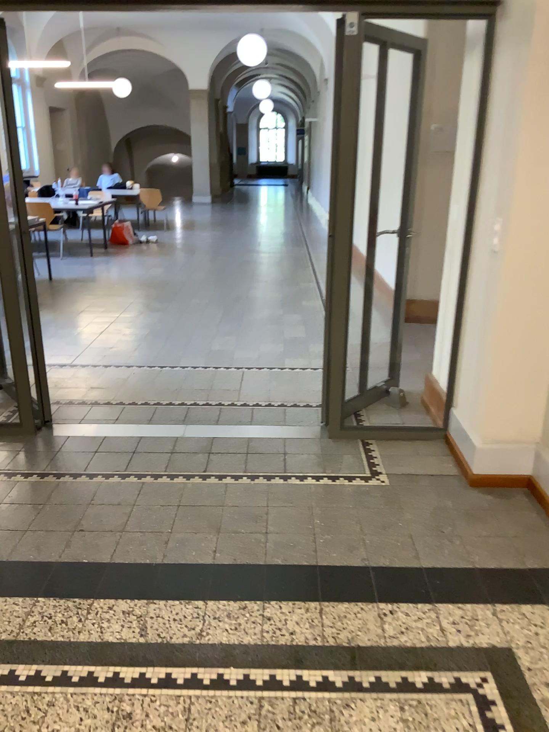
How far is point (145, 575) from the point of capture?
2266 mm

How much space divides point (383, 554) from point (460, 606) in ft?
1.19

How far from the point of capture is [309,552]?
95.2 inches

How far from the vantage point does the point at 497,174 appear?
8.61 ft

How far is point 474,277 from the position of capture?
2.98 metres

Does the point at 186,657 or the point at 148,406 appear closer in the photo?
the point at 186,657

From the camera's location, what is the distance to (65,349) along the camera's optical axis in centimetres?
470

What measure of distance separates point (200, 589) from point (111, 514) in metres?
0.65

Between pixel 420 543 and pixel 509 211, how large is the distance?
4.69 feet

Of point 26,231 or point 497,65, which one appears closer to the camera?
point 497,65

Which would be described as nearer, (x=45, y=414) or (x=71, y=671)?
(x=71, y=671)

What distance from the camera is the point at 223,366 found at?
4477mm

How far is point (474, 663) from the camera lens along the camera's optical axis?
6.22 ft

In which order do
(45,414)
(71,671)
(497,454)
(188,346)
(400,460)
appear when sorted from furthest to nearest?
1. (188,346)
2. (45,414)
3. (400,460)
4. (497,454)
5. (71,671)

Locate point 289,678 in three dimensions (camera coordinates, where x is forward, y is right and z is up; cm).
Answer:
(184, 5, -97)

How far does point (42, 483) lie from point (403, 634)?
1807 mm

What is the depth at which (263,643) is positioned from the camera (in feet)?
6.45

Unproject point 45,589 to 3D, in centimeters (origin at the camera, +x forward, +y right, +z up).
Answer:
(219, -82, -83)

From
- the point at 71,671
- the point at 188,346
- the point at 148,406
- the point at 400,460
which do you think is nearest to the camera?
the point at 71,671

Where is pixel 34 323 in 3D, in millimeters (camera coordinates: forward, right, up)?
(3309, -1302, 190)

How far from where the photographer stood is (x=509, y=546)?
246 cm

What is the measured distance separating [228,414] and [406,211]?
1596 mm

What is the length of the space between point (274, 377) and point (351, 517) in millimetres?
1754
